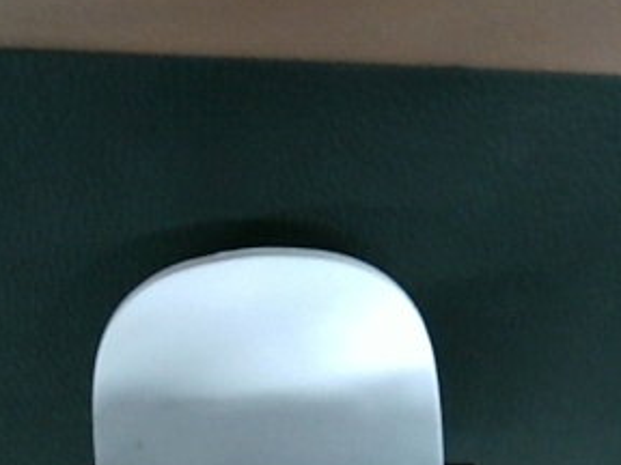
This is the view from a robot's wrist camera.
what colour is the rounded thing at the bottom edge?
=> White, with a greyer lower part
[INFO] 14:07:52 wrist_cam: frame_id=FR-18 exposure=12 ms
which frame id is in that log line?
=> FR-18
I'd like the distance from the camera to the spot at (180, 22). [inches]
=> 5.0 in
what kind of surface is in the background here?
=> A dark, greenish-black, lightly textured surface, with a tan strip along the top of the view.
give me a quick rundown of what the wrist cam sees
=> A smooth white object with a rounded top edge comes up from the bottom of the frame, against a dark textured surface. A tan-brown band runs across the top. The picture is a bit soft and there's not much else in view.
